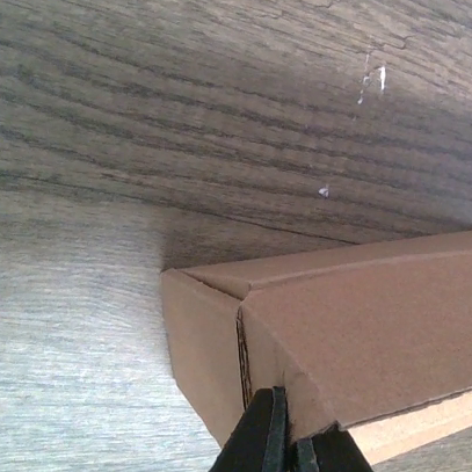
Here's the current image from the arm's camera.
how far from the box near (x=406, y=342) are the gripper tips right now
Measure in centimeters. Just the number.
2.9
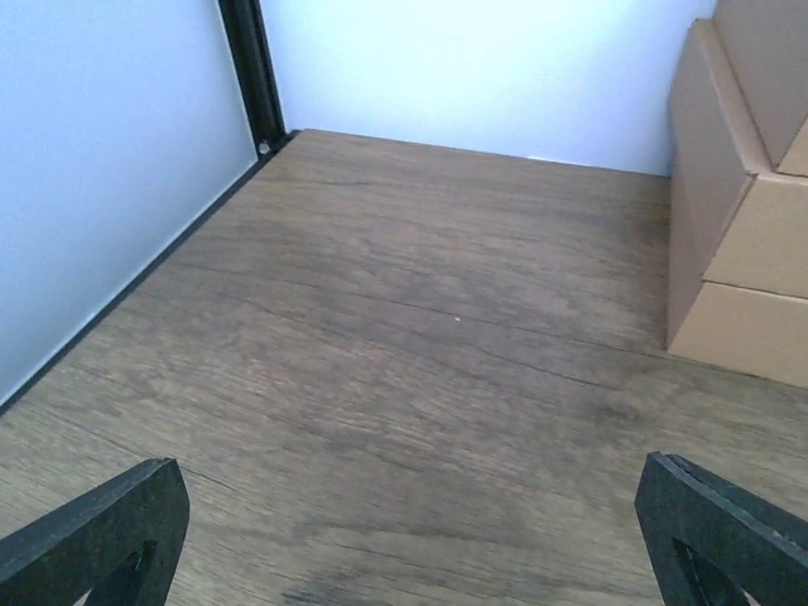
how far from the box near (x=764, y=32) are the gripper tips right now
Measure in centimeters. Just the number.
30.5
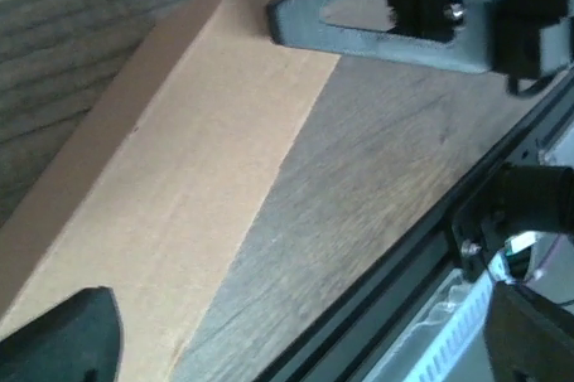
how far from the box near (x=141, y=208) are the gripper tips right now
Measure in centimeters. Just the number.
7.3
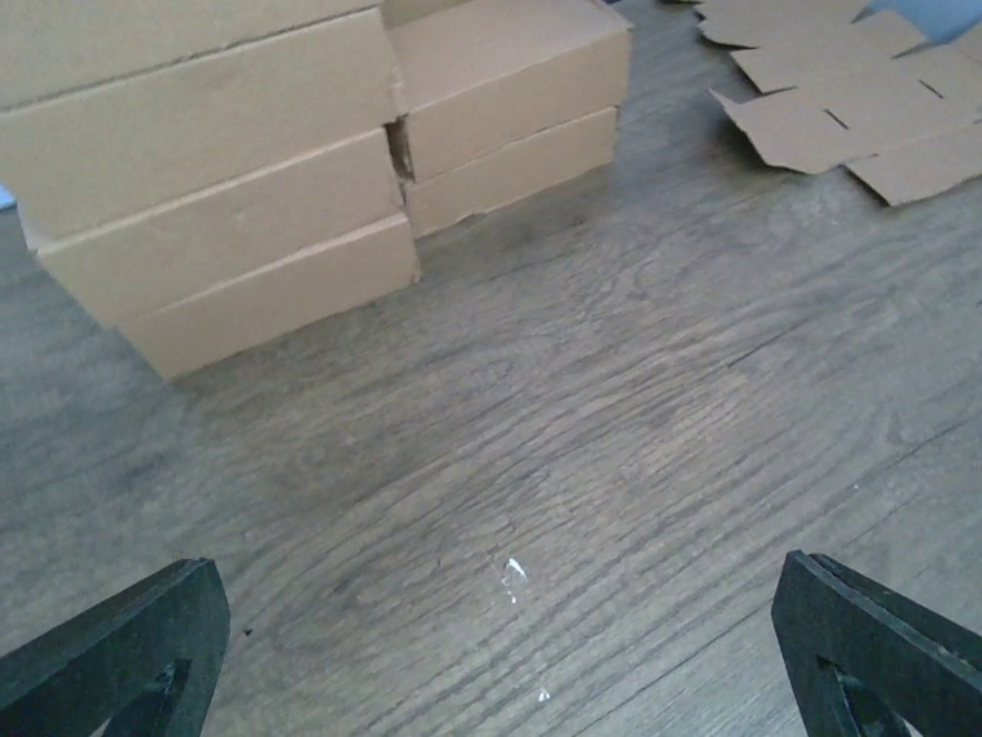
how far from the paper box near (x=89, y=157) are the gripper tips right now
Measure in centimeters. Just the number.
27.7
